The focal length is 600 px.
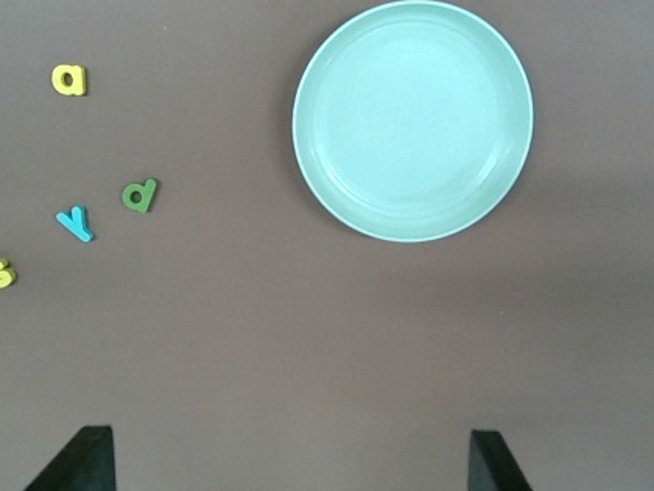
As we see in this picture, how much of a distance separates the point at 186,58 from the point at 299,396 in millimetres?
336

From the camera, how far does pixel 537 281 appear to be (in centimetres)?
56.3

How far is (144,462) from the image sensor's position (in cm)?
63.3

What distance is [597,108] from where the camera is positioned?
51.1 centimetres

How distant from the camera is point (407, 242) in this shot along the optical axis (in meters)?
0.55

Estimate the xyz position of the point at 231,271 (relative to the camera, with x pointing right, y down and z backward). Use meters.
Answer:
(-0.088, 0.024, -0.562)

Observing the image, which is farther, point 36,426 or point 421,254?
point 36,426

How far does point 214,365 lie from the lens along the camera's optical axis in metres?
0.59

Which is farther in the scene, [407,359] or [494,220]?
[407,359]

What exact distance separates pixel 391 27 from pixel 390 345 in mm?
293

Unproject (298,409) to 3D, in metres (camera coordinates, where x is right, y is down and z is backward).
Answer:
(-0.029, 0.163, -0.610)

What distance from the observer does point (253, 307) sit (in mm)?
574

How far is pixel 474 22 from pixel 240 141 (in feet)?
0.71

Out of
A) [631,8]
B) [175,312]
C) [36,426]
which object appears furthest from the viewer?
[36,426]

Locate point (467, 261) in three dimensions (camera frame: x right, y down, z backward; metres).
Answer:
(0.131, 0.014, -0.557)

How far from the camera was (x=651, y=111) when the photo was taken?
0.51 meters

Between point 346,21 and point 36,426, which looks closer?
point 346,21

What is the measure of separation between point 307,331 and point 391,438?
14.9 centimetres

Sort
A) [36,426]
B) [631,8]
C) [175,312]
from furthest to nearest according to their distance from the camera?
[36,426] > [175,312] > [631,8]

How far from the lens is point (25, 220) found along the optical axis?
1.790 ft

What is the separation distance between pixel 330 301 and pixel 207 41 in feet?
0.84

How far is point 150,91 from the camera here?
508 mm

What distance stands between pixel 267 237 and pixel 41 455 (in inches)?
13.30
